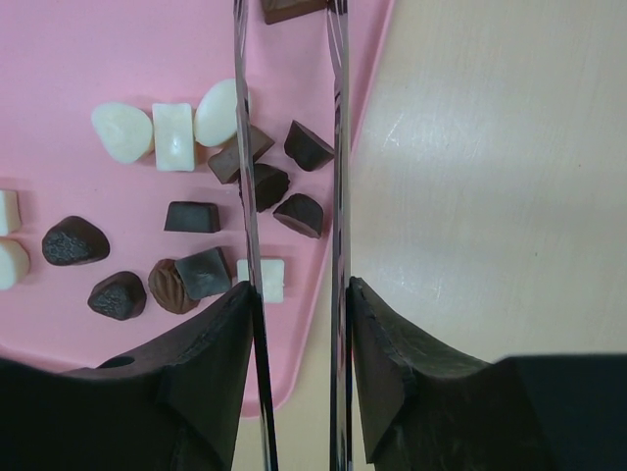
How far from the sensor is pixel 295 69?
21.7cm

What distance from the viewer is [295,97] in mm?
220

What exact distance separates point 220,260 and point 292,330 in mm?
67

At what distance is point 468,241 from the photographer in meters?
0.240

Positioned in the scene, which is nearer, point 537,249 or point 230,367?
point 230,367

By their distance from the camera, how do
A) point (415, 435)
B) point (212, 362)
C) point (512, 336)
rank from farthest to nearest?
1. point (512, 336)
2. point (212, 362)
3. point (415, 435)

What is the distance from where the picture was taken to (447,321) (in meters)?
0.251

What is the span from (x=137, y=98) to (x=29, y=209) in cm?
9.5

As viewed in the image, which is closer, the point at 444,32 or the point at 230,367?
the point at 230,367

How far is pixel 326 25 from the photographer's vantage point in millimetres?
213

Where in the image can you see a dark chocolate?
[292, 8]

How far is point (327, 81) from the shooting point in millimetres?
219

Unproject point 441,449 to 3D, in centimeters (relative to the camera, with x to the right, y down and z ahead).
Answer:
(1.4, 2.4, 4.4)

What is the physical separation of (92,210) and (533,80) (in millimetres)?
271

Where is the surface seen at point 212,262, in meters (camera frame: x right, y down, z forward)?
(-0.059, 0.014, 0.221)

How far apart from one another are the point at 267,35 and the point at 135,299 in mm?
172

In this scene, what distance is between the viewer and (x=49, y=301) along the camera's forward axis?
0.244 m

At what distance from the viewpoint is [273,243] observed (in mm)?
236
